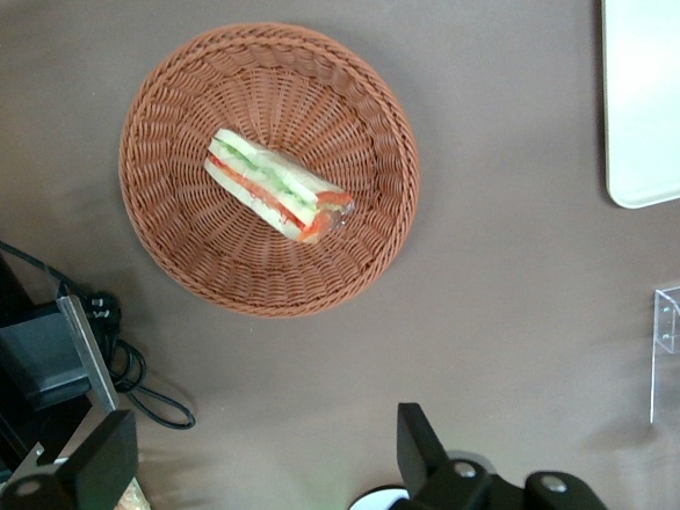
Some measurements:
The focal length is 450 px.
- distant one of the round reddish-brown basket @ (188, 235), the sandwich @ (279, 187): round reddish-brown basket
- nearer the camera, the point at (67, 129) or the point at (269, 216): point at (269, 216)
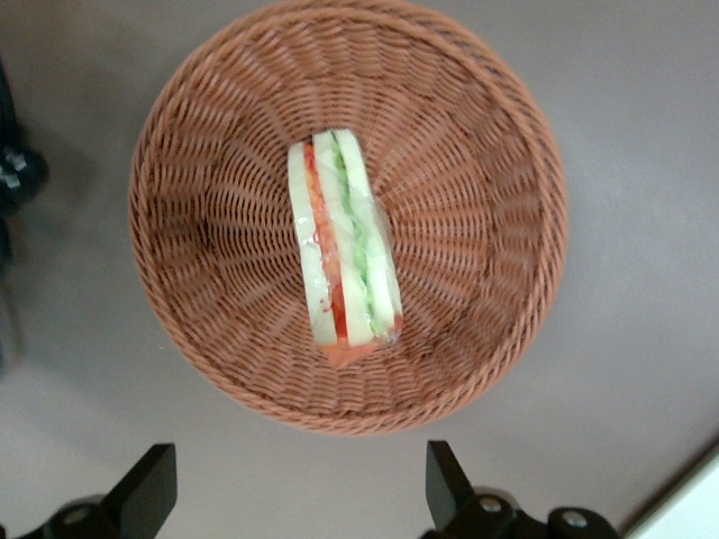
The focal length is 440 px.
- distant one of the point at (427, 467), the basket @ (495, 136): basket @ (495, 136)
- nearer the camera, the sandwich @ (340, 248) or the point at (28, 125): sandwich @ (340, 248)
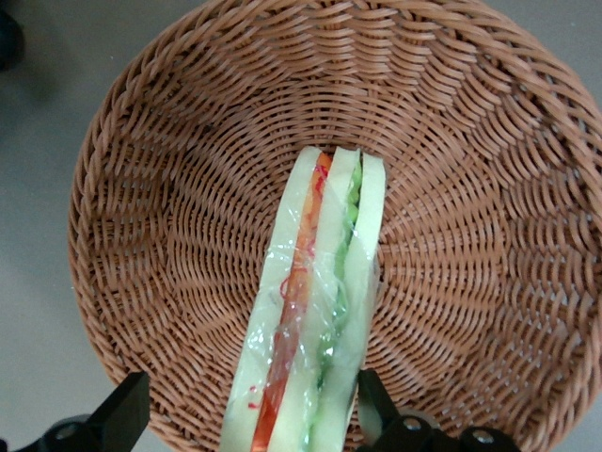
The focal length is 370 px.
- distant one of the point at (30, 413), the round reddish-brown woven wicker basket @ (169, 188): point at (30, 413)
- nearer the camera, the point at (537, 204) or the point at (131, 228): point at (537, 204)
